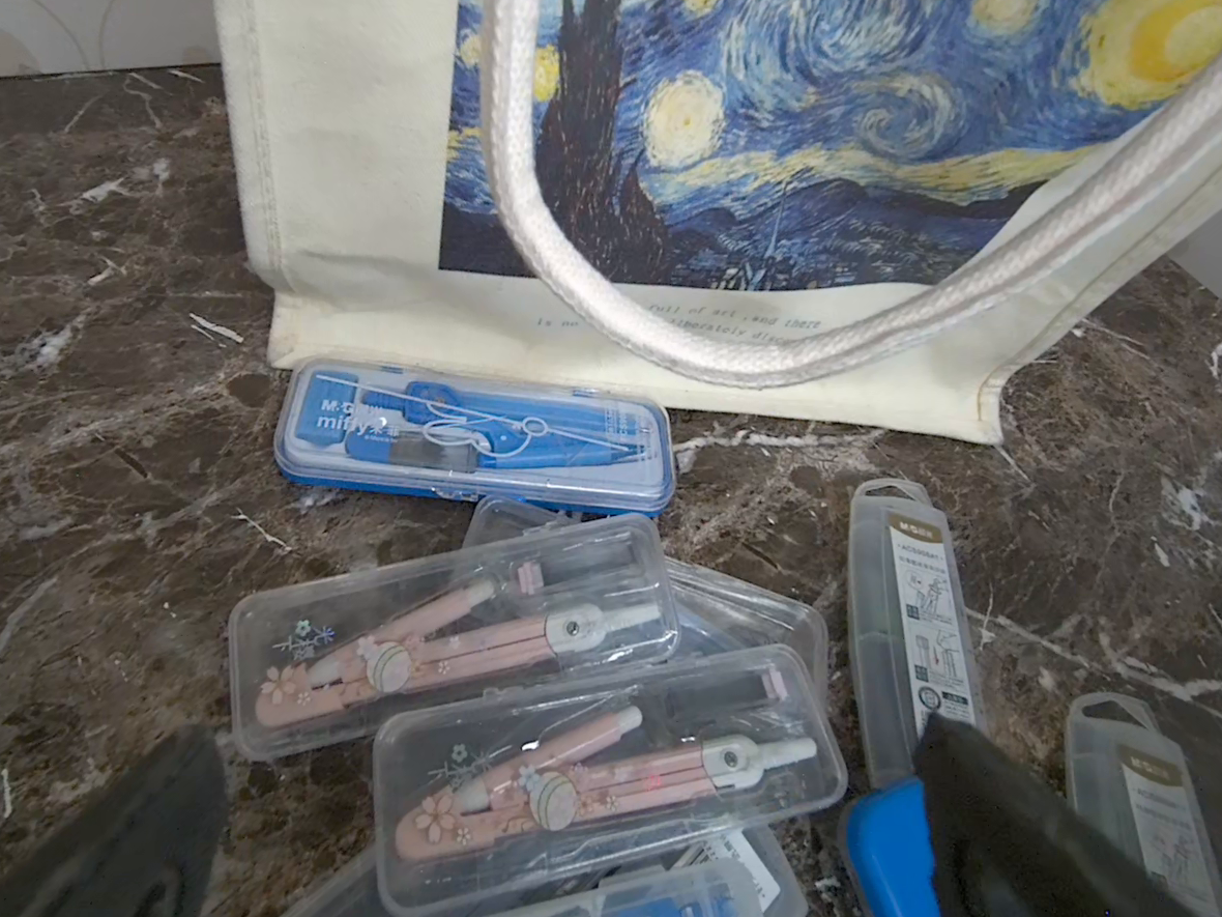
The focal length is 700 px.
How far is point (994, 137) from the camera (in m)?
0.239
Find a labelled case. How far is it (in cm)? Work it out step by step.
Location: (352, 648)
Opposite edges: (232, 683), (666, 575)
Size in pixels = √((666 - 232)² + (683 - 575)²) = 447 px
Real size ≈ 13.7 cm
Distance from the camera = focal length × real size / size in pixels = 700 × 13.7 / 447 = 21.5 cm
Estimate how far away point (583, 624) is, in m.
0.225
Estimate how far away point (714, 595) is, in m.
0.258
